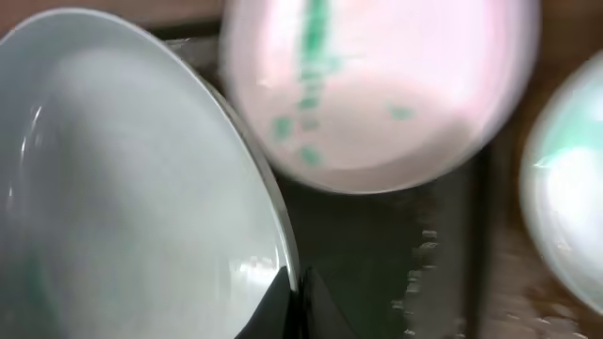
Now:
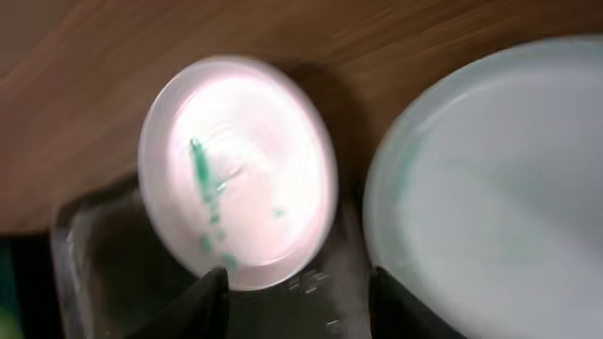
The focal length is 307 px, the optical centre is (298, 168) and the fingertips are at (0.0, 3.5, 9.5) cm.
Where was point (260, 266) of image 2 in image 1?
[351, 170]
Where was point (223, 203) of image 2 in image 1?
[329, 87]
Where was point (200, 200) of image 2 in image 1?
[295, 75]
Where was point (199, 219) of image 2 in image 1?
[283, 99]
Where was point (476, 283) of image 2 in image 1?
out of view
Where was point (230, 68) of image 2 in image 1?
out of view
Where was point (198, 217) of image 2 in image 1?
[283, 96]
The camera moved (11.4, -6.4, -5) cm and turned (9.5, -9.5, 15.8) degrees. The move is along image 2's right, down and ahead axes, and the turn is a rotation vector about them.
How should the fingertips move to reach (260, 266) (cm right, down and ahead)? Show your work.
Same point in image 1: (351, 170)
Lens distortion: small
Corrected for the turn = (351, 170) rotated by (-9.5, 9.5, -15.8) degrees = (411, 199)
Disparity in x = 411 - 260 = 151 px
Pixels from centre = 411 - 298 = 113 px
Depth = (focal length * move right - pixels from centre * move ahead) / disparity = (307 * 11.4 - 113 * (-5)) / 151 = (3499.8 - (-565)) / 151 = 4064.8 / 151 = 26.9 cm
Right of the camera = (x - centre x) * depth / focal length = (260 - 298) * 26.9 / 307 = -3.3 cm
Down from the camera = (y - centre y) * depth / focal length = (266 - 168) * 26.9 / 307 = 8.6 cm
From the fingertips = (right, down, depth) - fingertips = (-3.3, 8.6, 26.9) - (0.0, 3.5, 9.5) = (-3.3, 5.1, 17.4) cm
Would closing now pinch that exact spot? no
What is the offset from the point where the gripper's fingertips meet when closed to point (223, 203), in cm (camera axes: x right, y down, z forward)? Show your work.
Same point in image 1: (329, 87)
Lens distortion: small
Corrected for the turn = (329, 87) rotated by (-9.5, 9.5, -15.8) degrees = (363, 126)
Disparity in x = 363 - 223 = 140 px
Pixels from centre = 363 - 298 = 65 px
Depth = (focal length * move right - pixels from centre * move ahead) / disparity = (307 * 11.4 - 65 * (-5)) / 140 = (3499.8 - (-325)) / 140 = 3824.8 / 140 = 27.3 cm
Right of the camera = (x - centre x) * depth / focal length = (223 - 298) * 27.3 / 307 = -6.7 cm
Down from the camera = (y - centre y) * depth / focal length = (203 - 168) * 27.3 / 307 = 3.1 cm
From the fingertips = (right, down, depth) - fingertips = (-6.7, 3.1, 27.3) - (0.0, 3.5, 9.5) = (-6.7, -0.4, 17.8) cm
Would closing now pinch that exact spot? no
